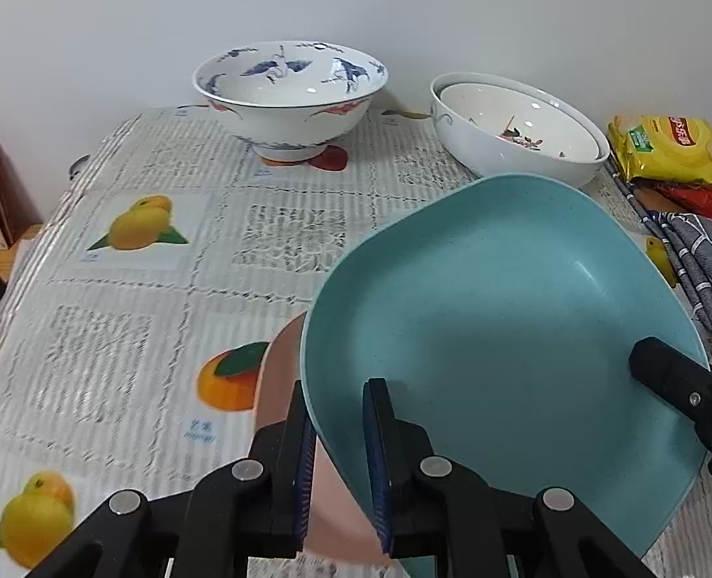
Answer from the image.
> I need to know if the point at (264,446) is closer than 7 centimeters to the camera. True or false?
false
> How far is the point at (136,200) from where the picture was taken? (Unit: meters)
0.309 meters
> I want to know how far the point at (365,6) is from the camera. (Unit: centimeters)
36.3 centimeters
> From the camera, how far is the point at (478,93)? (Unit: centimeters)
41.2 centimeters
